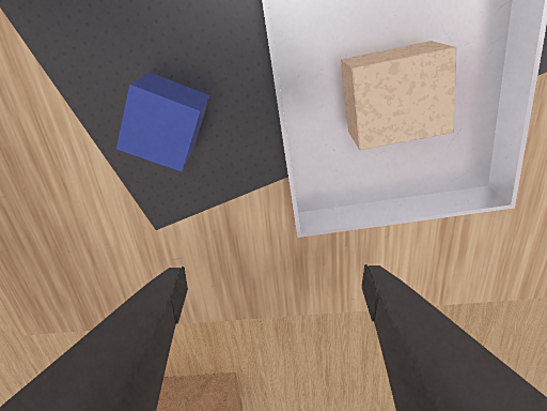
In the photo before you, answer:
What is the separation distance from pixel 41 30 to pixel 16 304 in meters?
0.27

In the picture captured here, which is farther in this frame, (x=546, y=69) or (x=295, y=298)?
(x=295, y=298)

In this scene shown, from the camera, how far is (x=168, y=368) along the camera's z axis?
1751 millimetres

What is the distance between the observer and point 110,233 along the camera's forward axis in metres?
0.34

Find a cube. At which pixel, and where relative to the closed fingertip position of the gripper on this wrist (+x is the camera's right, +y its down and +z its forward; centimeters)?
(161, 121), offset (-7.2, -8.2, 9.2)

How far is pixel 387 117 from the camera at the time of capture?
0.791ft

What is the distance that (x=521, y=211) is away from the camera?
33.1cm

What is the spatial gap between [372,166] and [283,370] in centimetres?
167.3

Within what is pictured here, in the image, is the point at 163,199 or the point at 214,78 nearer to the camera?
the point at 214,78

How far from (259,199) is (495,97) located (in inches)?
7.74

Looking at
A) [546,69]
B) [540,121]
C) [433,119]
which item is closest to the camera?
[433,119]

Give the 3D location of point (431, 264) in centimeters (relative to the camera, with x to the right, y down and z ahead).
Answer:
(15.0, 5.7, 35.8)

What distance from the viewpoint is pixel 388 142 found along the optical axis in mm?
249

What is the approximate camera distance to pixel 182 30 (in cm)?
25.7

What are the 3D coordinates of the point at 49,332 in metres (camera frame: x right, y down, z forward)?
(-0.235, 0.133, 0.395)

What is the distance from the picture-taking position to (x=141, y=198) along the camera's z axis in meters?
0.32

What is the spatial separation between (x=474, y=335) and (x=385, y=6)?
5.862 feet

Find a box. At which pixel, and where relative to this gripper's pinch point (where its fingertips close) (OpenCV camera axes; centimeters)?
(400,94), offset (7.9, -9.7, 8.5)

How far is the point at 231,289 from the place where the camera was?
370 millimetres

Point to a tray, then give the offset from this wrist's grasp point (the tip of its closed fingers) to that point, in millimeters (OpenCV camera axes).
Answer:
[413,167], offset (113, -59, 155)
